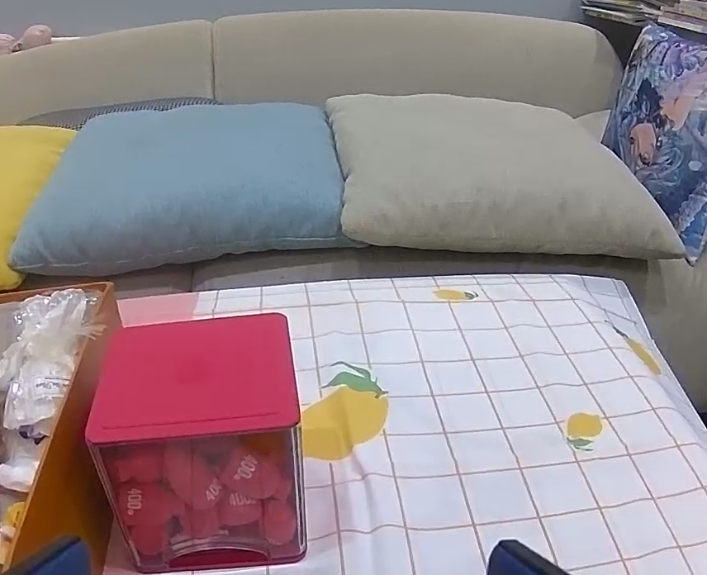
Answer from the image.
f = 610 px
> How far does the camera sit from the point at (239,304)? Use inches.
About 25.7 in from the camera.
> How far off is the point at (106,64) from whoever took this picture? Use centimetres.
Roughly 127.4 cm from the viewpoint.
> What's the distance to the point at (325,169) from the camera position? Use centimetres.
Roughly 79.5 cm.
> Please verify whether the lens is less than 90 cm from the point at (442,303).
Yep
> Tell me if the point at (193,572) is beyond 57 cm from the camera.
Nope
